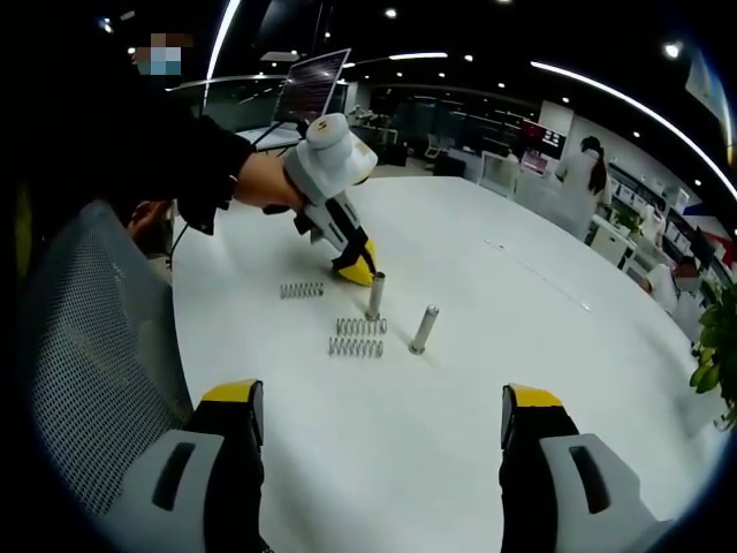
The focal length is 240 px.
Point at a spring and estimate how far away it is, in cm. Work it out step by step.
Pixel: (339, 346)
Endpoints: (328, 345), (382, 349)
Span in the image = √((382 − 328)² + (349 − 345)²) = 54 px
Real span ≈ 5.5 cm
Distance from the camera = focal length × real span / span in the image = 240 × 5.5 / 54 = 24.4 cm
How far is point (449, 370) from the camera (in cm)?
23.0
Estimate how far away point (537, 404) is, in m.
0.067
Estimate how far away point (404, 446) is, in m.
0.163
